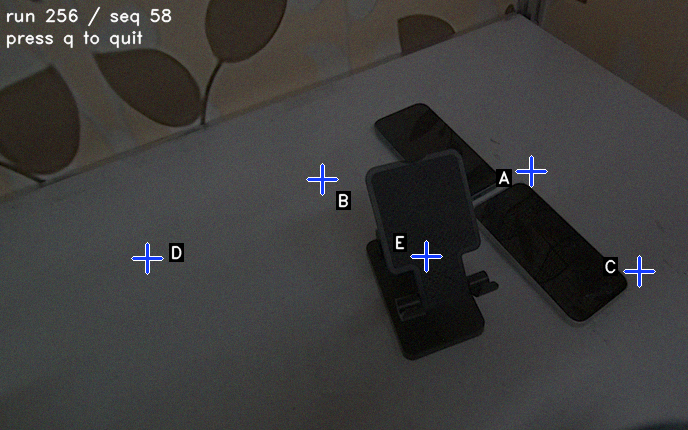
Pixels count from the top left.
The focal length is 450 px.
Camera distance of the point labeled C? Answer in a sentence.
The depth at the point labeled C is 13.9 in.

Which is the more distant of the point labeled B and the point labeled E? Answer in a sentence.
Of the point labeled B and the point labeled E, the one sitting further away is the point labeled B.

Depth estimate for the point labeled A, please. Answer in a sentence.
As far as I can tell, the point labeled A is 17.8 in from the camera.

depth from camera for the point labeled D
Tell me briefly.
The point labeled D sits 17.4 in from the camera.

